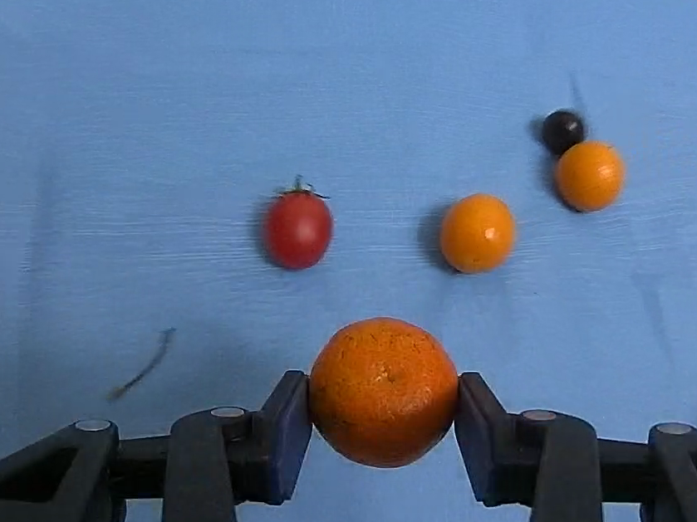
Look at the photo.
**How broad is the glossy tomato @ 296,229 in millimeters?**
Looks like 33 millimetres.

**what is distance of the smooth blue cloth @ 154,98 to the camera
Use millimeters.**
It's roughly 298 millimetres from the lens.

**camera to the glossy tomato @ 296,229 distance pls
Use millimeters.**
Depth: 264 millimetres.

**Tell me the distance between the smooth blue cloth @ 154,98 and the glossy tomato @ 296,229. Use millimeters.**
About 112 millimetres, straight-line.

